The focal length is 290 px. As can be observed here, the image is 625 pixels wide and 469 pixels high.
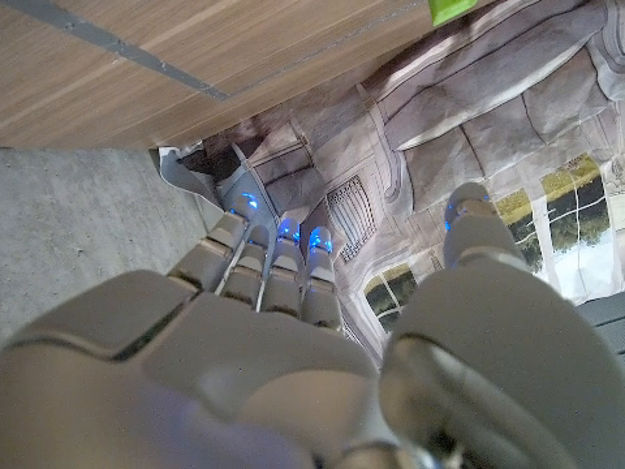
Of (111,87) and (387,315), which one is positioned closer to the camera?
(111,87)

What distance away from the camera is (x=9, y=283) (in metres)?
0.315

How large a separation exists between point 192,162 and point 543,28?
93.6 cm

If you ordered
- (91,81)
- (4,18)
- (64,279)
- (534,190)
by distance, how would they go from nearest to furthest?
(4,18), (91,81), (64,279), (534,190)

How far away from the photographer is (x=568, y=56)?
0.734 meters

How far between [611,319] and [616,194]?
4.341ft

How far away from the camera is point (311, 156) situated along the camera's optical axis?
30.04 inches

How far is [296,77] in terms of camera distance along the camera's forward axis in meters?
0.592

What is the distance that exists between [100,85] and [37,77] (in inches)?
2.40

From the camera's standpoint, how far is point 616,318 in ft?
5.390

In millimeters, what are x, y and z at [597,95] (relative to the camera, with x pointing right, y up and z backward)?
(725, 326, -762)

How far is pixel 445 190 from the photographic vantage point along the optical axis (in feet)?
2.593

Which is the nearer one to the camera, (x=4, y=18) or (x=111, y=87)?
(x=4, y=18)

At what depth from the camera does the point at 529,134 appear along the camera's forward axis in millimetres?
773

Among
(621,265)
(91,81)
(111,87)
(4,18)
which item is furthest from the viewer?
(621,265)

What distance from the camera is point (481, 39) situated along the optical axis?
28.59 inches

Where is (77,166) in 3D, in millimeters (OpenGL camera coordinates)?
(-370, 99, -457)

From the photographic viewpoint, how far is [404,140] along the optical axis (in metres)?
0.786

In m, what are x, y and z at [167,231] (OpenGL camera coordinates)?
(-0.320, 0.006, -0.636)

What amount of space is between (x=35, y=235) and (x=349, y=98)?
656 millimetres

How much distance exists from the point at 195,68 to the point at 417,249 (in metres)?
0.690

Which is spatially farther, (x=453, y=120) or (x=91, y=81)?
(x=453, y=120)

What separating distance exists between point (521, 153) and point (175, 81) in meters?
0.803
